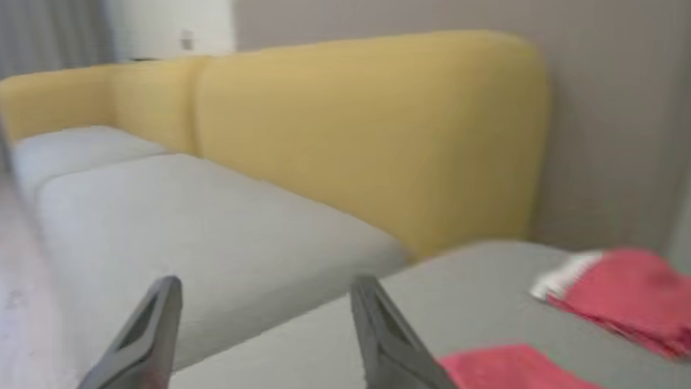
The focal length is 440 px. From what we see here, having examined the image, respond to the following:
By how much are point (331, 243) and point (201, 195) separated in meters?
0.388

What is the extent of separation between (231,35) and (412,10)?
956 mm

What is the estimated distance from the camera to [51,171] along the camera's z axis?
1.443 m

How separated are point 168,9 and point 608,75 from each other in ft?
6.921

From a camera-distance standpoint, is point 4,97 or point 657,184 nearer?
point 657,184

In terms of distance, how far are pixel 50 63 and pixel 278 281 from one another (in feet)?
10.390

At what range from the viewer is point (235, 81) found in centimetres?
132.3

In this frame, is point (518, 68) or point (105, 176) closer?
point (518, 68)

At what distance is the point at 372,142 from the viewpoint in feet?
2.981

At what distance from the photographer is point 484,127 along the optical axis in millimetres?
811

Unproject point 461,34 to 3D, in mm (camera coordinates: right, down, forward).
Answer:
(202, -286, 873)

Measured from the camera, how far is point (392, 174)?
88.0 cm

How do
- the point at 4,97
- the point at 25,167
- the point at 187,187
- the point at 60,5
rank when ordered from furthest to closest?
the point at 60,5 → the point at 4,97 → the point at 25,167 → the point at 187,187

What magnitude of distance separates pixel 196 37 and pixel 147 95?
1.287ft

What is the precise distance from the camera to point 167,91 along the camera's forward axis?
1704 millimetres

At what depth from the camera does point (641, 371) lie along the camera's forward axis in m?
0.431

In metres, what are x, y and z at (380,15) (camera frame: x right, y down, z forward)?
(0.084, -0.466, 1.240)

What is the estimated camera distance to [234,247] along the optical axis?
724 millimetres

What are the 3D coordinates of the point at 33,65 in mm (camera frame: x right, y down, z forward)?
(-2173, -937, 2806)

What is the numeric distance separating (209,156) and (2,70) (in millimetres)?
2283

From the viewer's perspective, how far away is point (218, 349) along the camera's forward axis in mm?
566

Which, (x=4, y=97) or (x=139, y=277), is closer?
(x=139, y=277)

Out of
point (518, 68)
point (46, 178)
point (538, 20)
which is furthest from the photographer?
point (46, 178)
